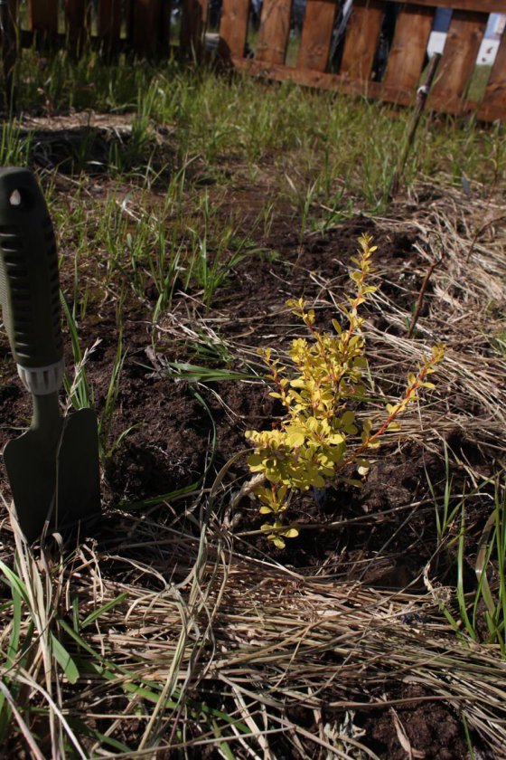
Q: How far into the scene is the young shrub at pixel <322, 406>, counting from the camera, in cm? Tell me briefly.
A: Along the camera's viewing axis, the young shrub at pixel <322, 406> is 81.1 centimetres out.
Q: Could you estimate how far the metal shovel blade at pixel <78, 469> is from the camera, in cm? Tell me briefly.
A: The metal shovel blade at pixel <78, 469> lies at roughly 79.8 centimetres from the camera.
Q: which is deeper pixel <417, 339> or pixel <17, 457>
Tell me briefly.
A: Comparing pixel <417, 339> with pixel <17, 457>, the object at greater depth is pixel <417, 339>.
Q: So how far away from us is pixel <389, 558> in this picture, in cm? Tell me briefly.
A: The range from the camera to pixel <389, 558> is 85.5 centimetres.
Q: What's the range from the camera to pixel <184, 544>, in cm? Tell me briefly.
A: Pixel <184, 544> is at a depth of 83.1 centimetres.
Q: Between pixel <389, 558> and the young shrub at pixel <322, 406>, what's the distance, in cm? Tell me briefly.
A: The distance of pixel <389, 558> from the young shrub at pixel <322, 406> is about 15.7 centimetres.
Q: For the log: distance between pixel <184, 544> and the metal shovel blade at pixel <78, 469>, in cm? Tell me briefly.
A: distance from pixel <184, 544> to the metal shovel blade at pixel <78, 469> is roughly 11.4 centimetres
